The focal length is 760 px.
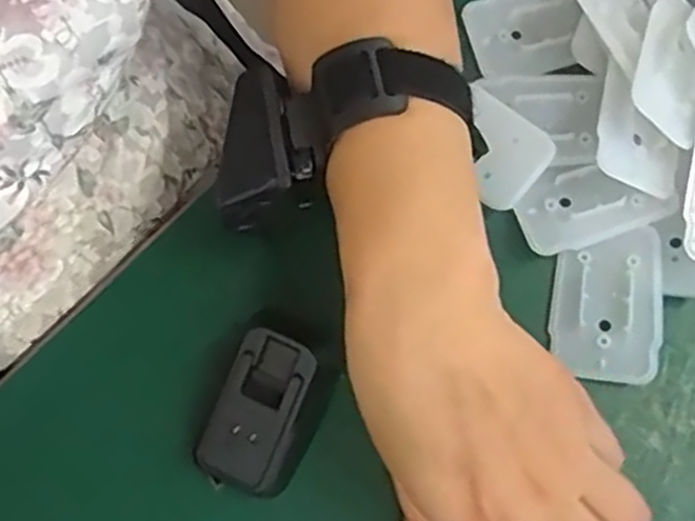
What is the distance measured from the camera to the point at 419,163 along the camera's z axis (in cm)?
26.2

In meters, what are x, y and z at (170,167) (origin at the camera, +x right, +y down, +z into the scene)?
(-0.088, -0.047, 0.382)

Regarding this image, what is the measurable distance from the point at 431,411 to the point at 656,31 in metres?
0.198

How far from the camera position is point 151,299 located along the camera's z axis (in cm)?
34.4

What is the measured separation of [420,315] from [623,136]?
0.135 m

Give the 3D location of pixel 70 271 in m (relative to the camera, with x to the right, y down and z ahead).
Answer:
(-0.123, 0.004, 0.350)

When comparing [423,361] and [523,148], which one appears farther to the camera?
[523,148]

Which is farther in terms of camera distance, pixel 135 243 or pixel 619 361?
pixel 135 243

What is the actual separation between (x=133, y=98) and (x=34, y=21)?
12.9cm

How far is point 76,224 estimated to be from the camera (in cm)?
34.6

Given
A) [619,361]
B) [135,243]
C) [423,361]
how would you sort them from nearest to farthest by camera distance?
[423,361] → [619,361] → [135,243]

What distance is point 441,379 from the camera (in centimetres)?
24.7

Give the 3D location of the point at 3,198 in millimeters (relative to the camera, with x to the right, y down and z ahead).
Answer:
(-116, -22, 266)

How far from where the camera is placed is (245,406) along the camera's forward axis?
0.971 feet

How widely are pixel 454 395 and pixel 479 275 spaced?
4.1 centimetres

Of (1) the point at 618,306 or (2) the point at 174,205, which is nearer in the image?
(1) the point at 618,306

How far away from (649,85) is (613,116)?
0.85 inches

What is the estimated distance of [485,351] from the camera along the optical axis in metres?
0.253

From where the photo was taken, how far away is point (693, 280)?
1.022ft

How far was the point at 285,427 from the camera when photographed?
295 mm

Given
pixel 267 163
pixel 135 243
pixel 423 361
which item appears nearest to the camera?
pixel 423 361

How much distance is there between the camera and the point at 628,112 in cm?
30.6

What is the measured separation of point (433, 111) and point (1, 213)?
0.507 ft
